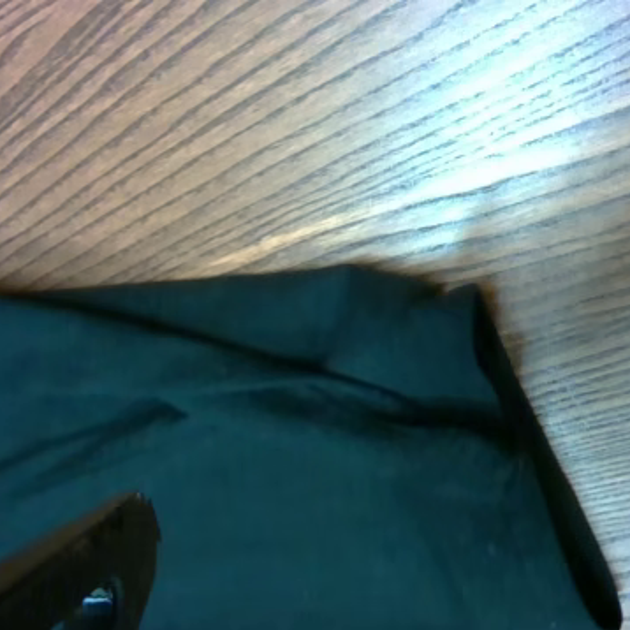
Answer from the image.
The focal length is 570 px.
Need to know: does aligning with the dark cloth at (298, 402) require a leftward move of the jaws? Return a boolean.
true
In the approach direction, what's the distance between the fingertips and the dark cloth at (298, 402) in cm? Roughly is fine.
roughly 14 cm
